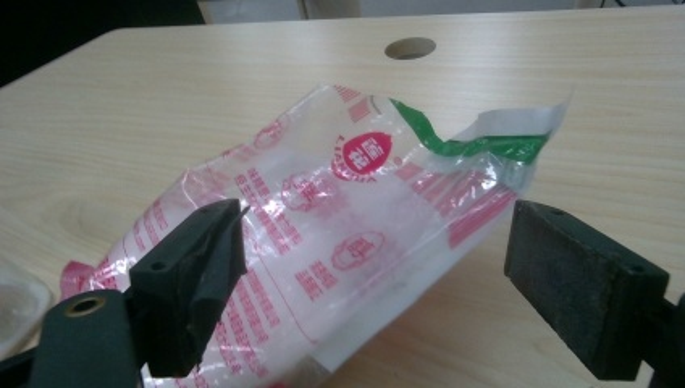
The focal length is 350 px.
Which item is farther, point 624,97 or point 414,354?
point 624,97

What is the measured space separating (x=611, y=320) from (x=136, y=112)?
0.39 metres

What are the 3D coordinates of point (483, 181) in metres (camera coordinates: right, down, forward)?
(0.050, -0.004, 0.123)

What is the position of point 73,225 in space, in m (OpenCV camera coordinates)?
(-0.188, 0.022, 0.245)

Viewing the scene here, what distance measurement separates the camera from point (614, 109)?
23.0cm

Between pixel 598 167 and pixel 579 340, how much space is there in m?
0.17

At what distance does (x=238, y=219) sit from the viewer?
9.1 centimetres

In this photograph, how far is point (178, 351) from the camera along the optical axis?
0.07m

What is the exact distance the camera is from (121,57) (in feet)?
1.53

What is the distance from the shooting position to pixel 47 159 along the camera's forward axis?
0.32 metres

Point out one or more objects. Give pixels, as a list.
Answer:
- clear red-printed plastic bag [340,219]

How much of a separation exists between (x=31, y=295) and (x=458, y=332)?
22.0cm

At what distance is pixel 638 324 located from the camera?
0.211ft

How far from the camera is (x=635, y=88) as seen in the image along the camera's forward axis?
0.789 feet

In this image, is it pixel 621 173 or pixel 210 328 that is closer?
pixel 210 328

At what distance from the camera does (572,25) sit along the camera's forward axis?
1.034 ft

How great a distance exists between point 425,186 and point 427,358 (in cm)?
7.2

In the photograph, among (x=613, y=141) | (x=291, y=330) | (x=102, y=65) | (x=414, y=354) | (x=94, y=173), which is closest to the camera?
(x=291, y=330)
